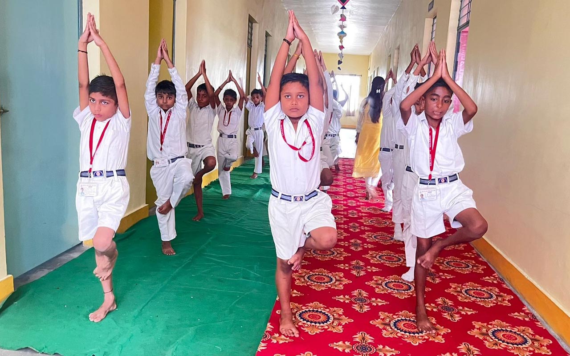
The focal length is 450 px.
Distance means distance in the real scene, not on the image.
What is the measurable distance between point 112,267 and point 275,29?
10.9 meters

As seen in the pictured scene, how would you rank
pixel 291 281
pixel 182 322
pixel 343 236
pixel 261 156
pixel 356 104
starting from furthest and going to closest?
pixel 356 104
pixel 261 156
pixel 343 236
pixel 291 281
pixel 182 322

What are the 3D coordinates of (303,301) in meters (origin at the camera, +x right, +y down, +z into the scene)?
(0.13, 0.86, 3.16)

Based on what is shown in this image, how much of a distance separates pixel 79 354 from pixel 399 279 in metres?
2.38

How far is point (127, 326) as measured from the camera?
8.86 ft

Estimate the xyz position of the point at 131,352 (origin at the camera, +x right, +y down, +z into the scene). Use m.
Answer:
(-0.83, 0.94, 2.44)

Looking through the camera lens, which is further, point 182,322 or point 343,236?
point 343,236

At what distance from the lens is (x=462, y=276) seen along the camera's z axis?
380cm

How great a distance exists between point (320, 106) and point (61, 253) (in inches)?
105

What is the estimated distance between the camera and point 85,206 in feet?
9.12

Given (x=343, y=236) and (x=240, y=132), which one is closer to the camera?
(x=343, y=236)

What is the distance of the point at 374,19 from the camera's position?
550 inches

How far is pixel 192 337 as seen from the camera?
2.62 metres

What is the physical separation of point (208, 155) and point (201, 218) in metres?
0.73

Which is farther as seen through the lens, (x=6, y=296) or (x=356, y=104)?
(x=356, y=104)

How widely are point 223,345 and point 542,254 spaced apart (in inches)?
90.5

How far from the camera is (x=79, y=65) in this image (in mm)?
2705

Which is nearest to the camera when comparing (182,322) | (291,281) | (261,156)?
(182,322)

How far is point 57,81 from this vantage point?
3.67m

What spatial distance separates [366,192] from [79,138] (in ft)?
15.1

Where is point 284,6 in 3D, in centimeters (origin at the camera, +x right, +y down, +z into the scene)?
(-2, -495, 1301)

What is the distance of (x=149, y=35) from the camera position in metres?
5.52

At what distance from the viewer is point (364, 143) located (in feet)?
20.6
